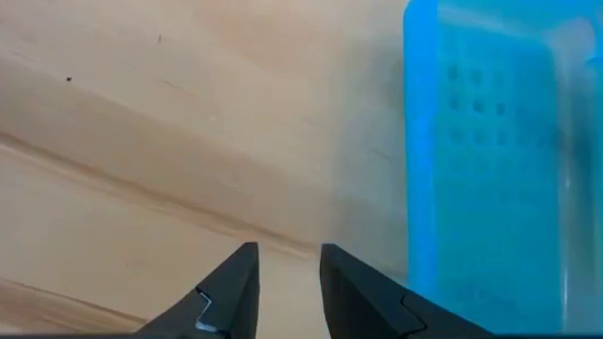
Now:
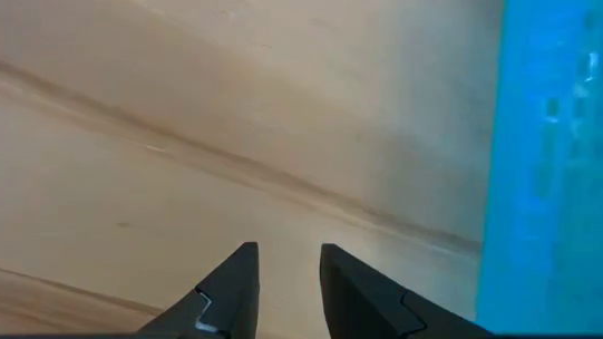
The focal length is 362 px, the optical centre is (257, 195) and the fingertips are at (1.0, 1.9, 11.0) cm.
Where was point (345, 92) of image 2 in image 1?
[299, 166]
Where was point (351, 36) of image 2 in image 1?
[302, 128]
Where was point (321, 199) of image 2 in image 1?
[279, 242]
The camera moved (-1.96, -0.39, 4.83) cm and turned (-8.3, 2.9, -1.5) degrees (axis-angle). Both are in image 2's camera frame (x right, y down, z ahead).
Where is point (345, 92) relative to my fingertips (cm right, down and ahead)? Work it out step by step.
Match in image 1: (299, 166)
Lens distortion: small
Without the rotation = (299, 166) rotated by (8.3, -2.9, 1.5) degrees = (283, 113)
Parallax in x = 283 − 345 = -62 px
Pixels from centre = 283 − 257 = 26 px
Depth = (focal length × move right − pixels from centre × move ahead) ÷ parallax = (362 × (-1.96) − 26 × 4.83) ÷ (-62) = (-709.52 − 125.58) ÷ (-62) = -835.1 ÷ (-62) = 13.5 cm
Right of the camera = (x − centre x) × depth ÷ focal length = (345 − 257) × 13.5 ÷ 362 = 3.3 cm
Down from the camera = (y − centre y) × depth ÷ focal length = (92 − 195) × 13.5 ÷ 362 = -3.8 cm
From the fingertips = (right, down, depth) − fingertips = (3.3, -3.8, 13.5) − (1.0, 1.9, 11.0) = (2.3, -5.7, 2.5) cm
Is that point where the fingertips would close? no
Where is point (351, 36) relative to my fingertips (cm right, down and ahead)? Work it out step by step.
Match in image 1: (302, 128)
Lens distortion: small
Without the rotation = (302, 128) rotated by (8.3, -2.9, 1.5) degrees = (287, 73)
Parallax in x = 287 − 351 = -64 px
Pixels from centre = 287 − 257 = 30 px
Depth = (focal length × move right − pixels from centre × move ahead) ÷ parallax = (362 × (-1.96) − 30 × 4.83) ÷ (-64) = (-709.52 − 144.9) ÷ (-64) = -854.42 ÷ (-64) = 13.4 cm
Right of the camera = (x − centre x) × depth ÷ focal length = (351 − 257) × 13.4 ÷ 362 = 3.5 cm
Down from the camera = (y − centre y) × depth ÷ focal length = (36 − 195) × 13.4 ÷ 362 = -5.9 cm
From the fingertips = (right, down, depth) − fingertips = (3.5, -5.9, 13.4) − (1.0, 1.9, 11.0) = (2.5, -7.8, 2.4) cm
Is that point where the fingertips would close? no
